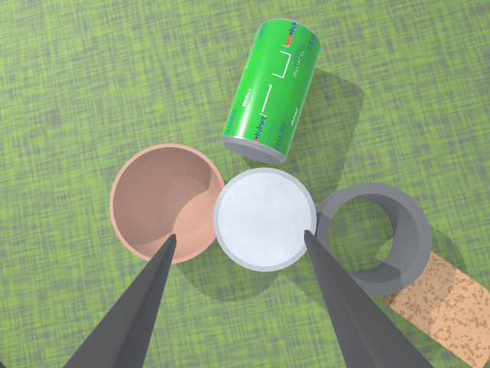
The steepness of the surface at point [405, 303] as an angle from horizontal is 0 degrees.
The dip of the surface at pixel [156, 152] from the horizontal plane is 83 degrees.
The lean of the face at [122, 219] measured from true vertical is 7 degrees.
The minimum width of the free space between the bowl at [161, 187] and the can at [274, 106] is 2.1 centimetres.
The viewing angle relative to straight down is 7 degrees.
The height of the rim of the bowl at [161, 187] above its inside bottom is 4.6 centimetres.
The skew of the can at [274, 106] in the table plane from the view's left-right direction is 72 degrees.
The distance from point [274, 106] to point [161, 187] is 14.5 centimetres.
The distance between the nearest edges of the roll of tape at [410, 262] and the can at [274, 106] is 5.4 centimetres.
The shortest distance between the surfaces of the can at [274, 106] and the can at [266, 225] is 2.1 centimetres.
